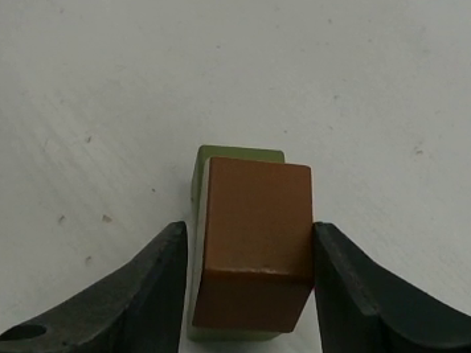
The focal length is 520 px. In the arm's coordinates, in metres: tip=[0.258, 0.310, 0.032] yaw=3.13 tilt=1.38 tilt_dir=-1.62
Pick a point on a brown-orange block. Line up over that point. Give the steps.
Brown-orange block: pixel (253, 232)
Where the gripper would land: (253, 222)
Offset right in the picture ≈ -0.001 m
Offset up in the picture ≈ -0.006 m
Picture right, in the arm's axes = (cos(yaw), sin(yaw)) = (cos(3.13), sin(3.13)) = (-1.000, 0.012)
Picture up, in the arm's axes = (-sin(yaw), cos(yaw)) = (-0.012, -1.000)
Move = offset right * picture right + offset up * picture up = -0.001 * (-1.000, 0.012) + (-0.006) * (-0.012, -1.000) = (0.001, 0.006) m
Goal = tip + move = (0.258, 0.310) + (0.001, 0.006) = (0.259, 0.316) m
Length of the move = sqrt(0.001^2 + 0.006^2) = 0.006 m
Lined up before moving (within 0.02 m)? 0.006 < 0.02, so yes
